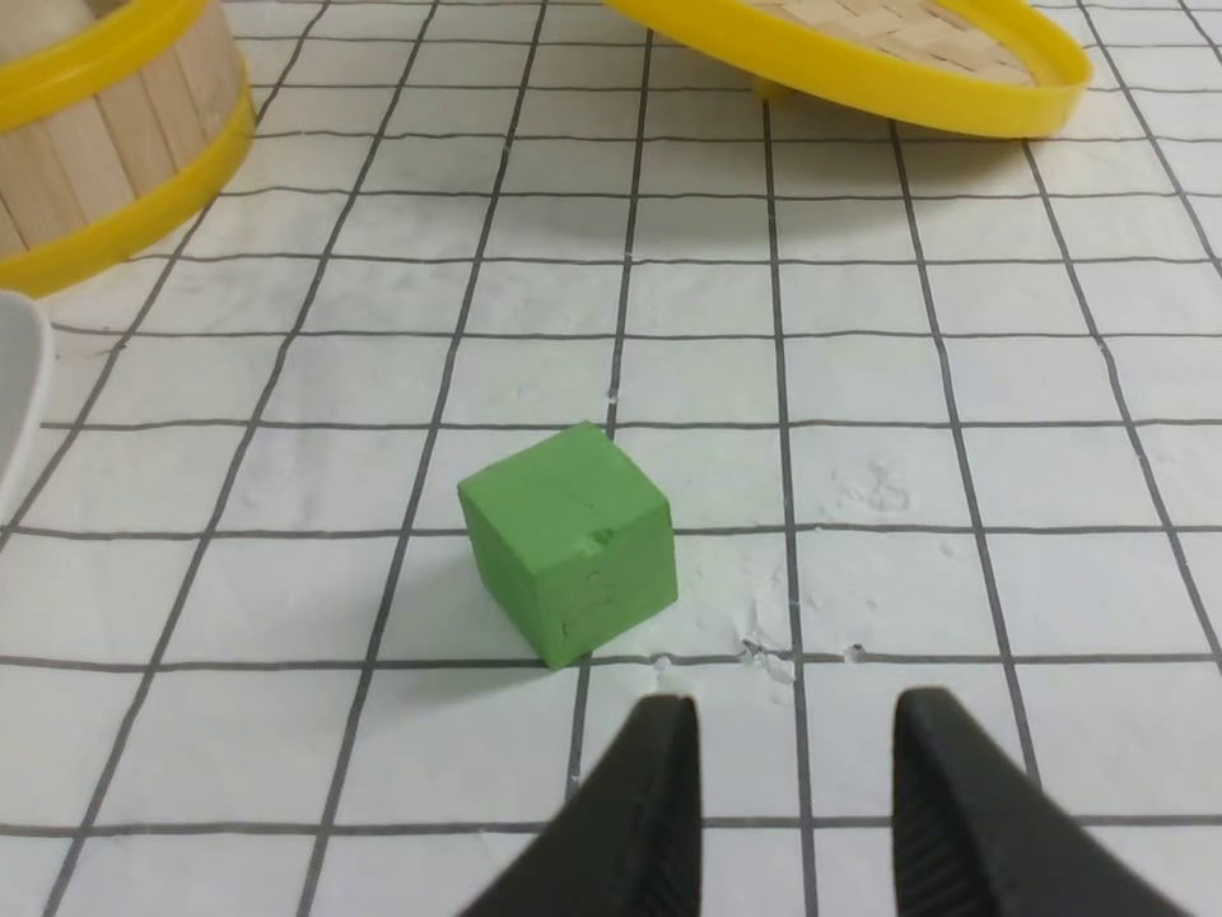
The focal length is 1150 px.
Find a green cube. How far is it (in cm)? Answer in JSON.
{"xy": [567, 511], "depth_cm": 24.7}
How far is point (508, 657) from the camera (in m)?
0.26
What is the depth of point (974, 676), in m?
0.26
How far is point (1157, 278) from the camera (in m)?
0.38
